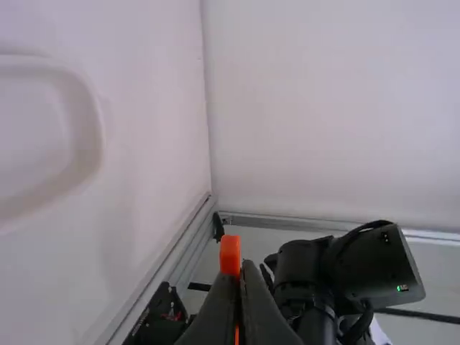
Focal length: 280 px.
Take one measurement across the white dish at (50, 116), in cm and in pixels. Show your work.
True size ≈ 14.6 cm
Edge pixels: (51, 59), (51, 200)
Size in pixels = 200 - 59 = 141 px
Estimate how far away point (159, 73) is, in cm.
57.5
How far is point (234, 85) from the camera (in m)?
0.852
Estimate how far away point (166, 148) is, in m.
0.625
